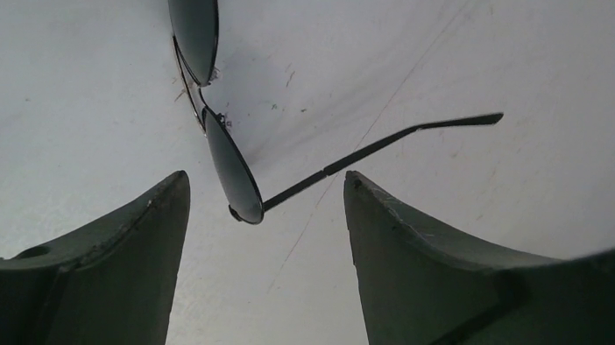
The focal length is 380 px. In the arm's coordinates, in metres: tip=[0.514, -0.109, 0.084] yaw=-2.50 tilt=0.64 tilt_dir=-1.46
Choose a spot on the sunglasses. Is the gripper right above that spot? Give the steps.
Sunglasses: pixel (192, 11)
Spot straight below the gripper: (247, 158)
Offset right in the image ≈ -0.019 m
Offset up in the image ≈ 0.064 m
Image right, in the arm's axes = (cos(yaw), sin(yaw)) = (cos(-2.50), sin(-2.50)) = (-0.801, -0.598)
Image up, in the arm's axes = (-sin(yaw), cos(yaw)) = (0.598, -0.801)
Move = offset right · image right + offset up · image up = -0.019 · (-0.801, -0.598) + 0.064 · (0.598, -0.801) = (0.053, -0.040) m
Target = tip + move = (0.514, -0.109) + (0.053, -0.040) = (0.567, -0.149) m
Distance to move = √(0.053² + (-0.040)²) = 0.066 m
Lined up (within 0.02 m)? 0.066 ≥ 0.02, so no
